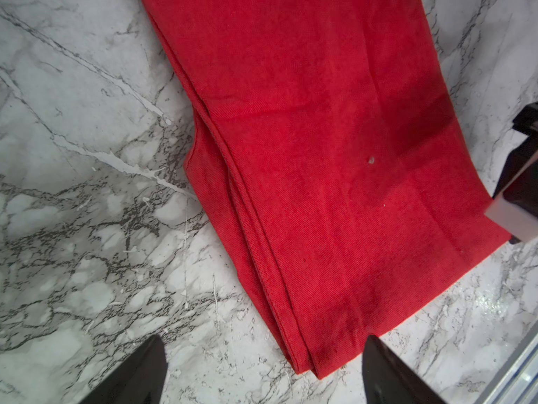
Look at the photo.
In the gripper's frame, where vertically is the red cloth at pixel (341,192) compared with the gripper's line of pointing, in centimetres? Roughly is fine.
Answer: 1 centimetre up
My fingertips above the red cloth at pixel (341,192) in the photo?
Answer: no
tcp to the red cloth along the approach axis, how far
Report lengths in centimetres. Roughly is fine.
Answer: 13 centimetres
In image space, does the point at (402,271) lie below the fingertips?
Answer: no
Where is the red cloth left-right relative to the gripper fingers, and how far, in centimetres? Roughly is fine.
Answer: 7 centimetres to the right
